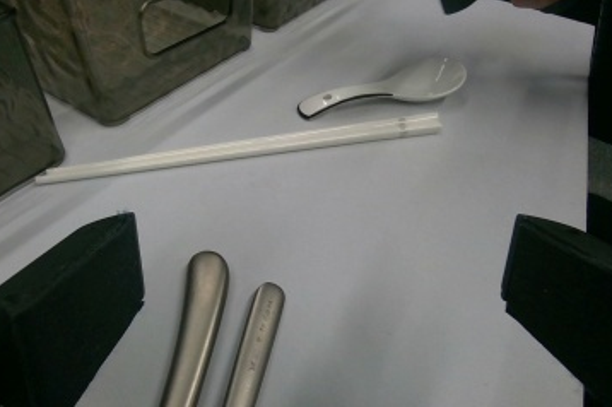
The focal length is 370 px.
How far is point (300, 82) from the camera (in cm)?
28.4
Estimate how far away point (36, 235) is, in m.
0.17
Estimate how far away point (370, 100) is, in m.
0.28
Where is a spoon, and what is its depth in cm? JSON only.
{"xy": [431, 77], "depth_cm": 28.3}
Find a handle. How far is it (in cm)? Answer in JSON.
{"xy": [207, 284], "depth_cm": 15.9}
